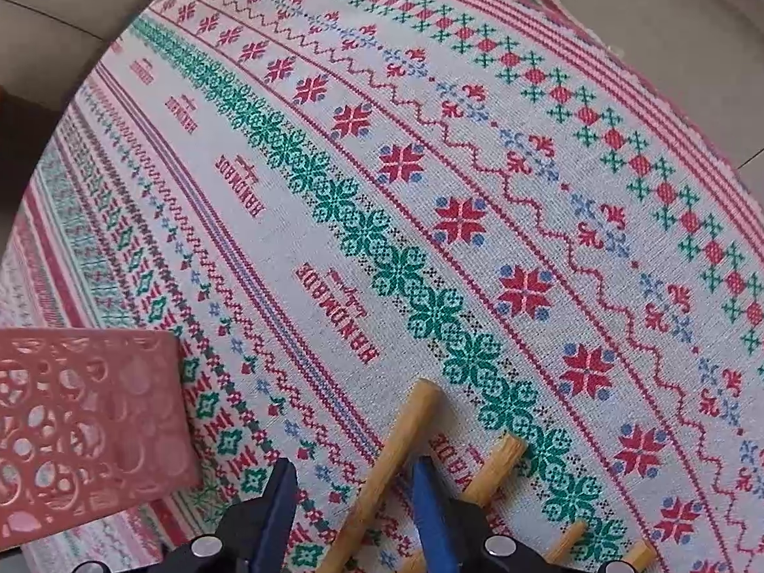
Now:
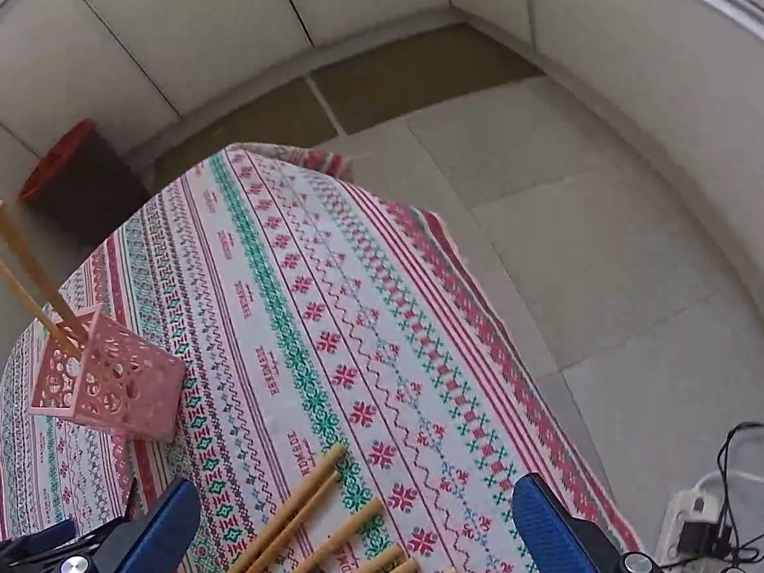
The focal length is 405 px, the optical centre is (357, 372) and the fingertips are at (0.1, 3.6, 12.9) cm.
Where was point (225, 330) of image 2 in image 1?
[222, 252]
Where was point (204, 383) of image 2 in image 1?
[215, 365]
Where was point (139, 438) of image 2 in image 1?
[153, 498]
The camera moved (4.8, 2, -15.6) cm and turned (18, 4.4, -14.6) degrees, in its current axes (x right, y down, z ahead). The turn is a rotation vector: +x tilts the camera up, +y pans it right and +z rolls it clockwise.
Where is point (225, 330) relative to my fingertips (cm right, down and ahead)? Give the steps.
Match in image 1: (222, 252)
Lens distortion: too large to triangulate
Depth ≈ 31.5 cm
Right of the camera ≈ -10.7 cm
Down from the camera ≈ -3.4 cm
From the fingertips = (right, down, depth) − fingertips = (-10.7, -3.4, 31.5) − (0.1, 3.6, 12.9) = (-10.8, -7.0, 18.6) cm
Between the fingers? no
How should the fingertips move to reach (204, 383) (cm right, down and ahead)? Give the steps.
Match in image 1: (215, 365)
Lens distortion: small
Corrected for the turn = (215, 365) rotated by (-18, -4.4, 14.6) degrees = (164, 453)
Parallax in y = 453 − 383 = 70 px
Pixels from centre = 453 − 372 = 81 px
Depth = (focal length × move down − pixels from centre × move ahead) ÷ parallax = (405 × 2 − 81 × (-15.6)) ÷ 70 = (810 − (-1263.6)) ÷ 70 = 2073.6 ÷ 70 = 29.6 cm
Right of the camera ≈ -11.8 cm
Down from the camera ≈ 0.9 cm
From the fingertips = (right, down, depth) − fingertips = (-11.8, 0.9, 29.6) − (0.1, 3.6, 12.9) = (-11.9, -2.7, 16.7) cm
Between the fingers? no
